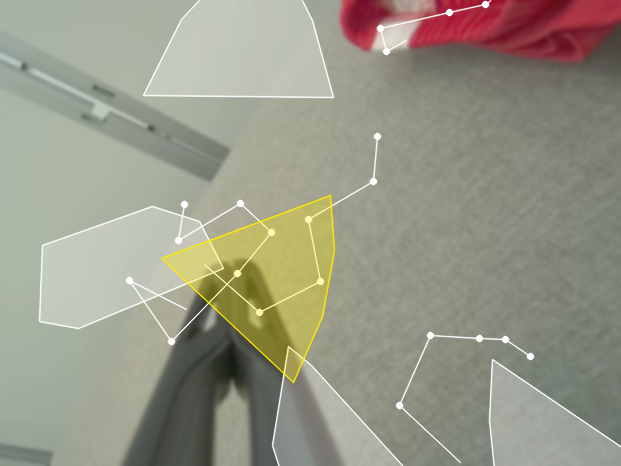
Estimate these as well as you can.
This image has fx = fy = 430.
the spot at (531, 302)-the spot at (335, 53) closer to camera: The spot at (531, 302)
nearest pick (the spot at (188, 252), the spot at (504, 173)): The spot at (504, 173)
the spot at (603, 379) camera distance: 13.5 centimetres
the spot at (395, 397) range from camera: 17.7 centimetres
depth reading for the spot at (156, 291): 43.5 centimetres
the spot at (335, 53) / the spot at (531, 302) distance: 22.4 centimetres
